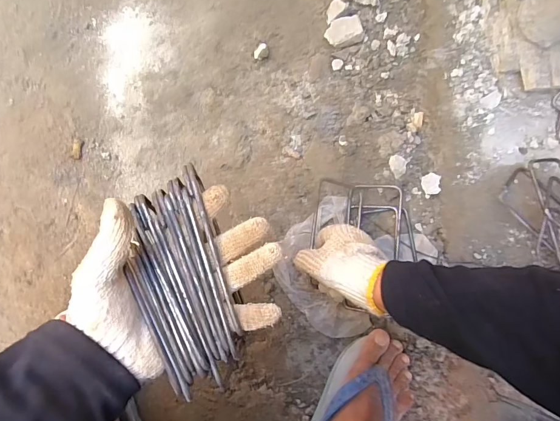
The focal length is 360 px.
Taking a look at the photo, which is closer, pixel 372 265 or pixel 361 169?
pixel 372 265

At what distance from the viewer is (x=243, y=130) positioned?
0.54 metres

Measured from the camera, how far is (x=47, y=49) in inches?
20.14

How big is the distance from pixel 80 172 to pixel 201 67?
23.5cm

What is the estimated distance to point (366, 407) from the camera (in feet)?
1.46

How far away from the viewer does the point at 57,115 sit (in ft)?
1.66

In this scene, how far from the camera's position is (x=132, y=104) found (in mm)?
516

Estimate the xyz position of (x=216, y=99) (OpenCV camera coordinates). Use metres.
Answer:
(-0.096, -0.166, 0.539)

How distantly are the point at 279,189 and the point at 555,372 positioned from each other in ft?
1.20

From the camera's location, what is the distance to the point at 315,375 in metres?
0.51

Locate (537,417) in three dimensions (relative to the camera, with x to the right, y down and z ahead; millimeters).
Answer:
(146, 118, 218)

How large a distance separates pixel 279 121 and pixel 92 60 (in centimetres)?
28.9

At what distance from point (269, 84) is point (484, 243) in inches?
14.69

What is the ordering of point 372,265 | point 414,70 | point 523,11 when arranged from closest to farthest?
point 372,265 < point 523,11 < point 414,70

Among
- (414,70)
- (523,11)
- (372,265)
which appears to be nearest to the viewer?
(372,265)

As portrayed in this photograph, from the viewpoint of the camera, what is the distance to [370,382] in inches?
18.06

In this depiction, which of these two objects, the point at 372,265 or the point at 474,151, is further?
the point at 474,151

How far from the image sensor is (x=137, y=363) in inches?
9.78

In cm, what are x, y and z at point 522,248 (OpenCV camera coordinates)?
(31.6, 4.9, 50.1)

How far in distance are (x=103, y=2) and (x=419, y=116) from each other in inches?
19.58

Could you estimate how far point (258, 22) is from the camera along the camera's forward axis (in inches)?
22.11

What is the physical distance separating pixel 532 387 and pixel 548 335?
1.63 inches

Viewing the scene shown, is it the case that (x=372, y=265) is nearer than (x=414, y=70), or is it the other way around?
(x=372, y=265)
